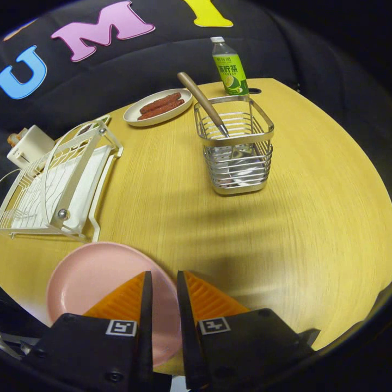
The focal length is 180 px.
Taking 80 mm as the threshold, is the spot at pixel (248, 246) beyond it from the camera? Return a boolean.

True

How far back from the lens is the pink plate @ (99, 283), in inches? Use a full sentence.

Measured from the camera, the pink plate @ (99, 283) is 7.3 in away.

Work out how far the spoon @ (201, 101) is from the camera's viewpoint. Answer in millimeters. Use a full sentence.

The spoon @ (201, 101) appears at a camera distance of 194 mm.

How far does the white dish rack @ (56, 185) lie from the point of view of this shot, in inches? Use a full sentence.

The range from the camera to the white dish rack @ (56, 185) is 14.8 in.

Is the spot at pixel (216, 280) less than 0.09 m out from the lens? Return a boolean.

False

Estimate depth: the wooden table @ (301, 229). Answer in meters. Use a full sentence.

Looking through the camera, the wooden table @ (301, 229) is about 0.184 m away.

